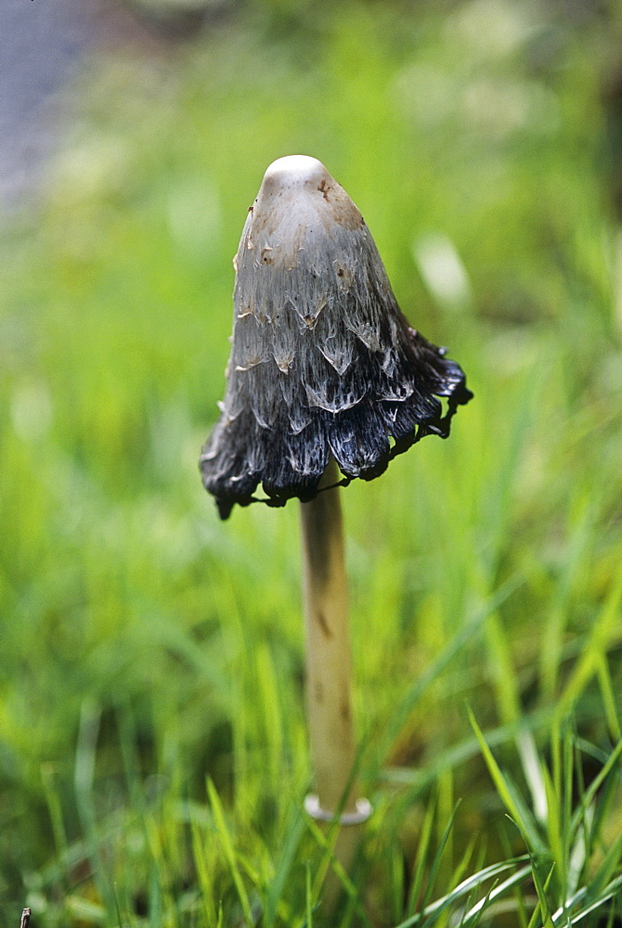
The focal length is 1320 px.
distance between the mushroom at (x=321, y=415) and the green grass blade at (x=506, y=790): 9.8cm.
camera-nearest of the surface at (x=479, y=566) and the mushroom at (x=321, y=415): The mushroom at (x=321, y=415).
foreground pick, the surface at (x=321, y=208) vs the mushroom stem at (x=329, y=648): The surface at (x=321, y=208).
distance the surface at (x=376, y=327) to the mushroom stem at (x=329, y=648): 7.5cm.
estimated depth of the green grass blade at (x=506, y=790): 29.4cm.
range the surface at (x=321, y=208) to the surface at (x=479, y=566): 15.6cm.
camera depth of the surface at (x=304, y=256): 25.2cm.
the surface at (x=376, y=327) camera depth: 26.1cm.
